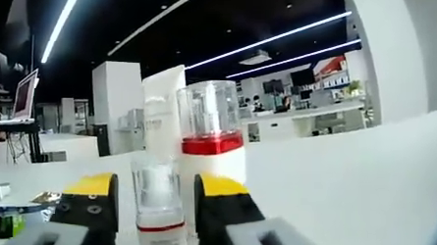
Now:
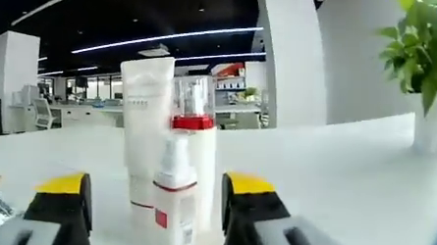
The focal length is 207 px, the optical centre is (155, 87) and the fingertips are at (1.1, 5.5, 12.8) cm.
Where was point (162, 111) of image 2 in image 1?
[173, 129]
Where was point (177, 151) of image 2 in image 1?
[154, 183]
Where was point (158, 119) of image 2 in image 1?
[170, 138]
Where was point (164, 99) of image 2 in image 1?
[174, 116]
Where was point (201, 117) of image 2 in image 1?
[211, 133]
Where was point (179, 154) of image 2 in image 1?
[156, 186]
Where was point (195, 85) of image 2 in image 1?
[204, 93]
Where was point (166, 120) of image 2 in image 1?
[177, 139]
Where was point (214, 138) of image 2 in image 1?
[243, 156]
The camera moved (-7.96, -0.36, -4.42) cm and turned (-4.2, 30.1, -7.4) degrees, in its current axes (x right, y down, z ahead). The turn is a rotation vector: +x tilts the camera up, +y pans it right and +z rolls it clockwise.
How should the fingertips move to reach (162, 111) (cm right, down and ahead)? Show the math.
Same point in image 1: (173, 129)
Lens distortion: small
With the camera's turn undone = (173, 129) rotated by (4.2, -30.1, 7.4) degrees = (53, 111)
Shift in x = 53 − 162 = -109 px
Pixels from centre = 53 − 155 = -102 px
Depth = (focal length × move right − pixels from centre × move ahead) ÷ shift = (207 × (-7.96) − (-102) × (-4.42)) ÷ (-109) = (-1647.72 − 450.84) ÷ (-109) = -2098.56 ÷ (-109) = 19.3 cm
Right of the camera = (x − centre x) × depth ÷ focal length = (162 − 155) × 19.3 ÷ 207 = 0.7 cm
Down from the camera = (y − centre y) × depth ÷ focal length = (111 − 87) × 19.3 ÷ 207 = 2.2 cm
Offset = (right, down, depth) − fingertips = (0.7, 2.2, 19.3) − (1.1, 5.5, 12.8) = (-0.4, -3.3, 6.5) cm
Is that point where the fingertips would close? no
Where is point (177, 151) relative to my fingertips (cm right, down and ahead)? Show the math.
Same point in image 1: (154, 183)
Lens distortion: small
With the camera's turn undone = (154, 183) rotated by (4.2, -30.1, 7.4) degrees = (22, 171)
Shift in x = 22 − 177 = -155 px
Pixels from centre = 22 − 155 = -133 px
Depth = (focal length × move right − pixels from centre × move ahead) ÷ shift = (207 × (-7.96) − (-133) × (-4.42)) ÷ (-155) = (-1647.72 − 587.86) ÷ (-155) = -2235.58 ÷ (-155) = 14.4 cm
Right of the camera ≈ 1.6 cm
Down from the camera ≈ 4.7 cm
Offset = (right, down, depth) − fingertips = (1.6, 4.7, 14.4) − (1.1, 5.5, 12.8) = (0.5, -0.8, 1.6) cm
Is that point where the fingertips would close? no
